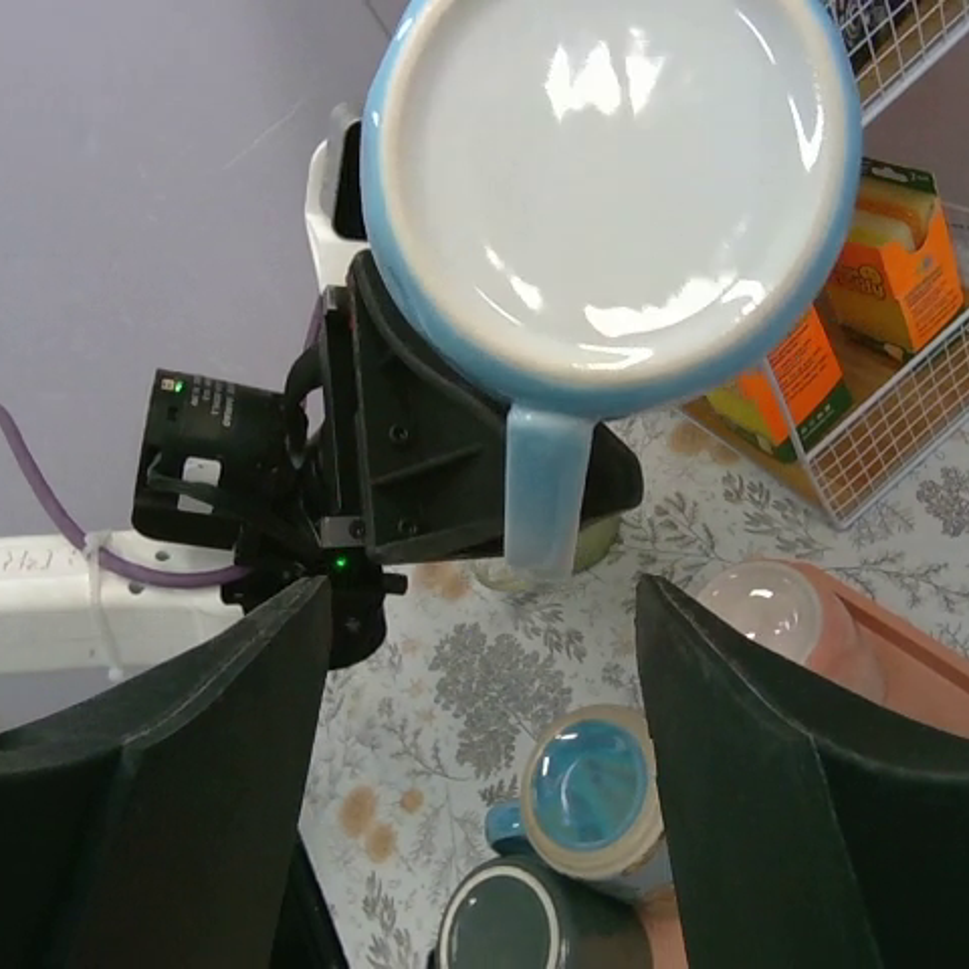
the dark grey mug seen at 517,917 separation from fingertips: 31 centimeters
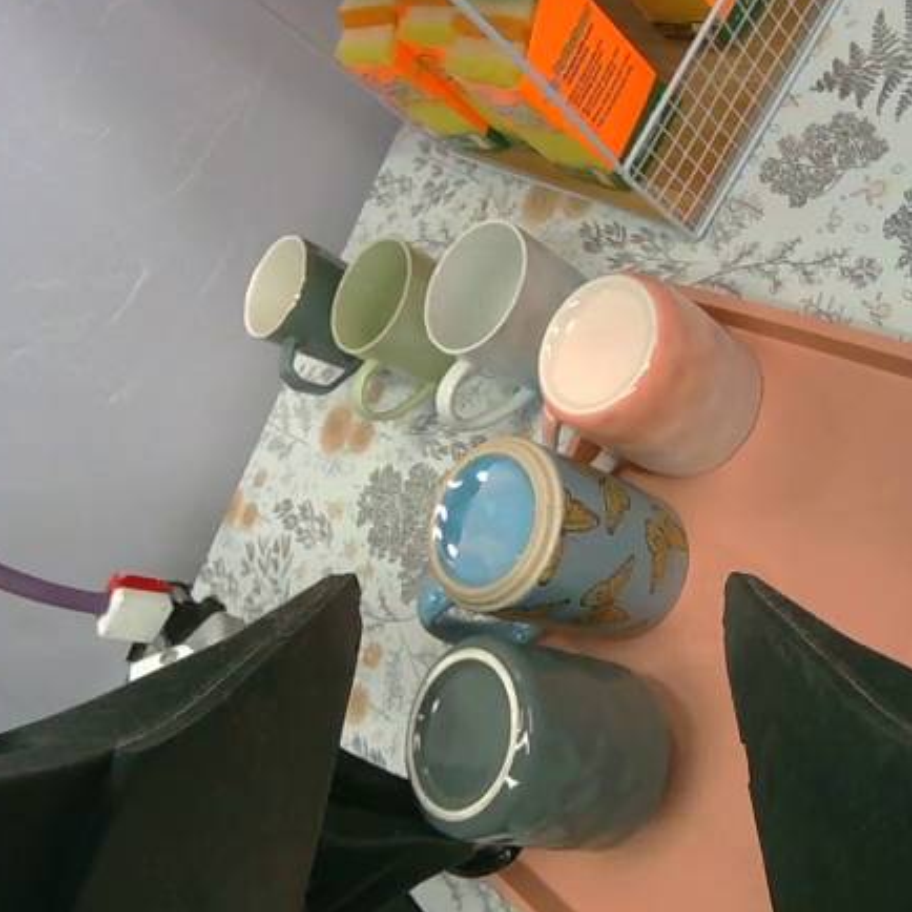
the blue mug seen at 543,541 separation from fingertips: 21 centimeters
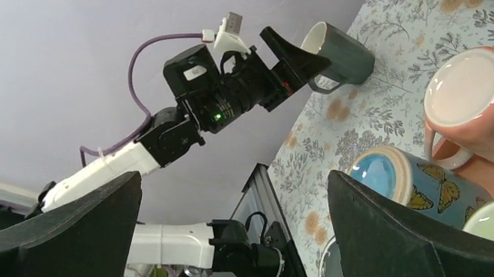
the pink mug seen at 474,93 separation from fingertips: 24 centimeters
